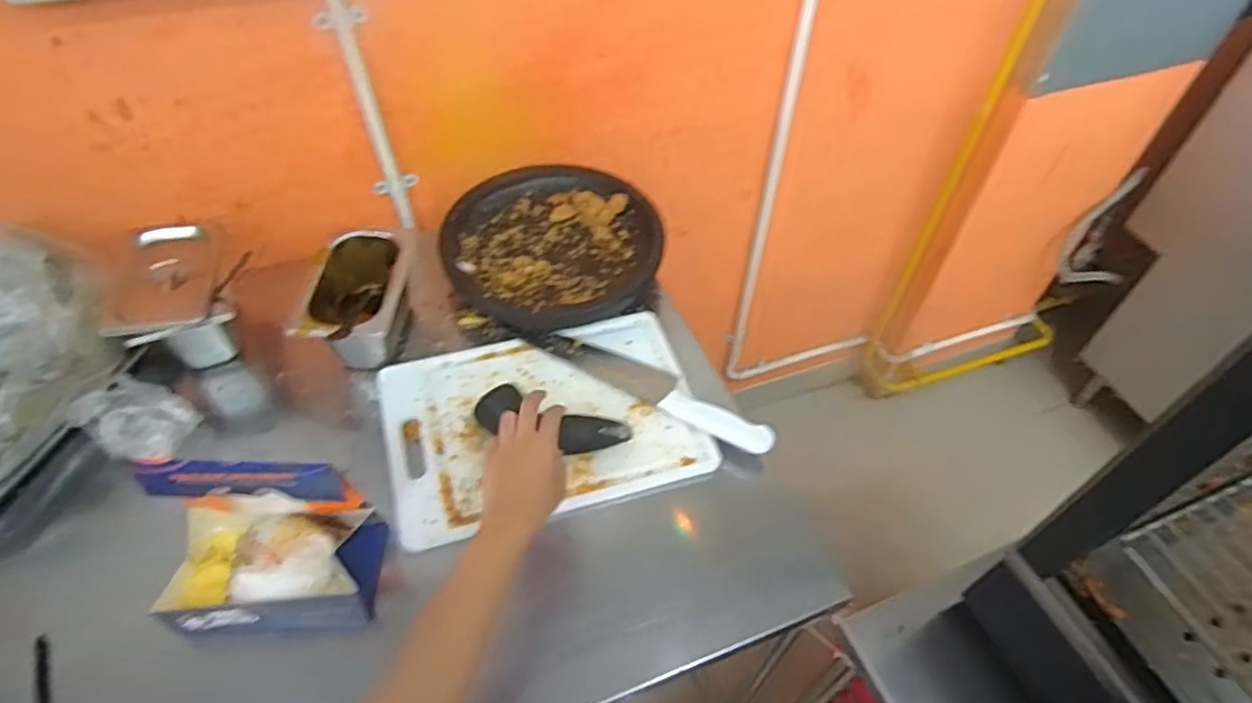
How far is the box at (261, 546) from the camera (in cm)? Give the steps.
Opposite edges: (134, 465), (373, 618)
Real size ≈ 25.5 cm
Size in pixels = √((373 - 134)² + (618 - 465)²) = 284 px
Focal length ≈ 680 px
Depth = focal length × real size / size in pixels = 680 × 25.5 / 284 = 61.1 cm
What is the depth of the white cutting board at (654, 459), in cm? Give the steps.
Opposite edges: (394, 530), (719, 448)
Real size ≈ 38.7 cm
Size in pixels = √((719 - 394)² + (530 - 448)²) = 335 px
Depth = focal length × real size / size in pixels = 680 × 38.7 / 335 = 78.6 cm
